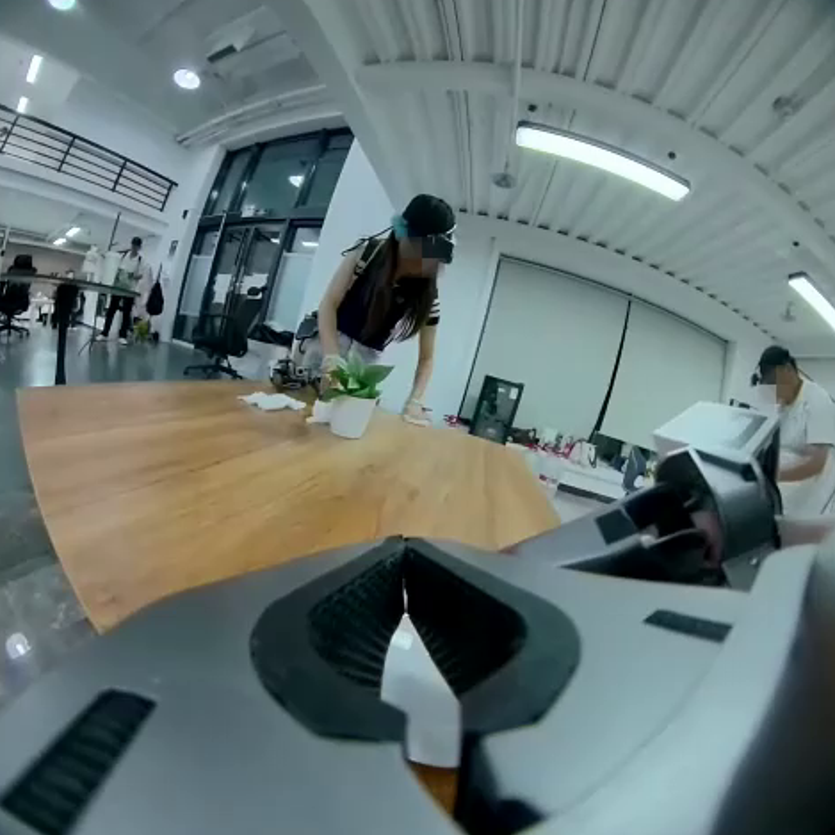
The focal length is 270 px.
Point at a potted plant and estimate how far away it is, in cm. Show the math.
Position in the image: (355, 380)
Opposite edges: (328, 385), (374, 405)
Size in the image = sqrt((374 - 328)^2 + (405 - 385)^2) = 50 px
Physical size ≈ 11.2 cm
Distance from the camera = focal length * physical size / size in the image = 270 * 11.2 / 50 = 60.5 cm
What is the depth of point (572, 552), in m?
0.113
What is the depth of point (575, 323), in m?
2.987
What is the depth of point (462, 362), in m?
3.281
